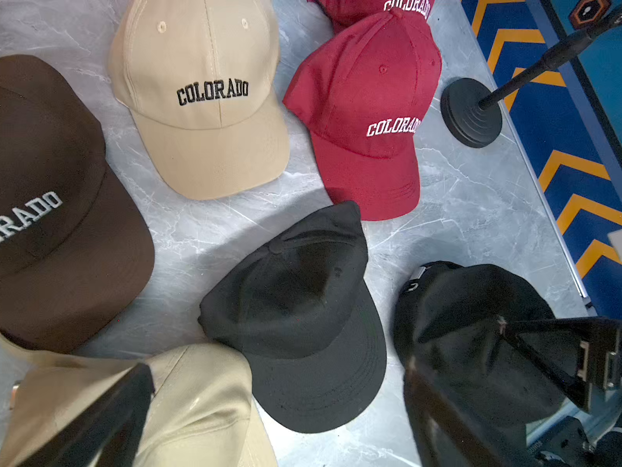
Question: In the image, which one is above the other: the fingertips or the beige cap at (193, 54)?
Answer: In the image, the beige cap at (193, 54) is above the fingertips.

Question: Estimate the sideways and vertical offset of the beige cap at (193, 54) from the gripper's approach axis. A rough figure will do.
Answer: You'd move 8cm to the left and 11cm up.

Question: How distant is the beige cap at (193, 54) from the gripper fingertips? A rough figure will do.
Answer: Distance is 27cm.

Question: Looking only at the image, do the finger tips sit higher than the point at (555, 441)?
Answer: Yes.

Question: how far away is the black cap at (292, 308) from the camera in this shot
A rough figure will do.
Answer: Approximately 23cm.

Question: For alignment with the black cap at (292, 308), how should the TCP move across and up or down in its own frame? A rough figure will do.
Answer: You'd move 1cm to the right and 7cm down.

